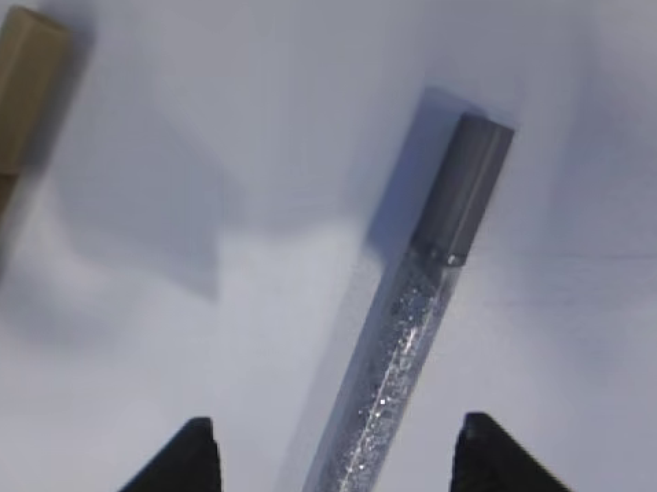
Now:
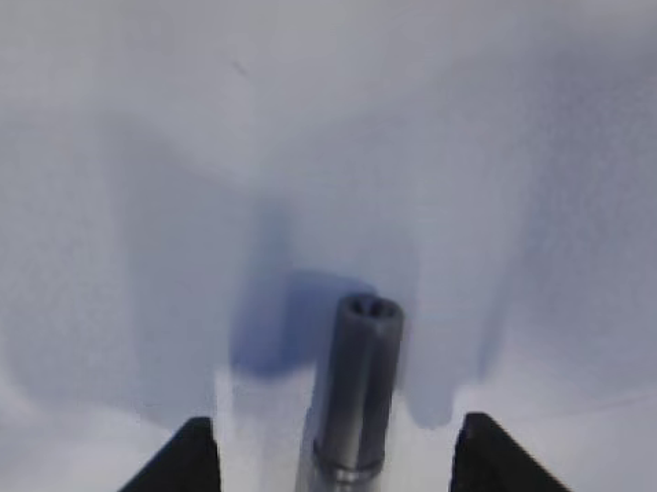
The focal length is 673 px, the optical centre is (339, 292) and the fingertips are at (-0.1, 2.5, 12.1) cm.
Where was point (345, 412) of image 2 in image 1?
[451, 198]
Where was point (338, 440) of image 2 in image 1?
[438, 222]
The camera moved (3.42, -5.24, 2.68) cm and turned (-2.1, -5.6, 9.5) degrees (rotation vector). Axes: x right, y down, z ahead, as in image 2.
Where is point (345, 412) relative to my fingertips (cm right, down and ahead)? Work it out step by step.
Same point in image 1: (451, 198)
Lens distortion: small
Without the rotation = (451, 198) rotated by (2.1, 5.6, -9.5) degrees = (501, 147)
Parallax in y = 147 - 412 = -265 px
Pixels from centre = 147 - 292 = -145 px
Depth = (focal length · move down - pixels from centre · move ahead) / parallax = (673 · (-5.24) - (-145) · 2.68) / (-265) = (-3526.52 - (-388.6)) / (-265) = -3137.92 / (-265) = 11.8 cm
Right of the camera = (x - centre x) · depth / focal length = (345 - 339) · 11.8 / 673 = 0.1 cm
Down from the camera = (y - centre y) · depth / focal length = (412 - 292) · 11.8 / 673 = 2.1 cm
From the fingertips = (right, down, depth) - fingertips = (0.1, 2.1, 11.8) - (-0.1, 2.5, 12.1) = (0.2, -0.4, -0.3) cm
Is that point where the fingertips would close? yes
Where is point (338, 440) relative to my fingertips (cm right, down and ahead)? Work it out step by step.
Same point in image 1: (438, 222)
Lens distortion: small
Without the rotation = (438, 222) rotated by (2.1, 5.6, -9.5) degrees = (491, 174)
Parallax in y = 174 - 440 = -266 px
Pixels from centre = 174 - 292 = -118 px
Depth = (focal length · move down - pixels from centre · move ahead) / parallax = (673 · (-5.24) - (-118) · 2.68) / (-266) = (-3526.52 - (-316.24)) / (-266) = -3210.28 / (-266) = 12.1 cm
Right of the camera = (x - centre x) · depth / focal length = (338 - 339) · 12.1 / 673 = 0.0 cm
Down from the camera = (y - centre y) · depth / focal length = (440 - 292) · 12.1 / 673 = 2.7 cm
From the fingertips = (right, down, depth) - fingertips = (0.0, 2.7, 12.1) - (-0.1, 2.5, 12.1) = (0.1, 0.2, 0.0) cm
Is that point where the fingertips would close? yes
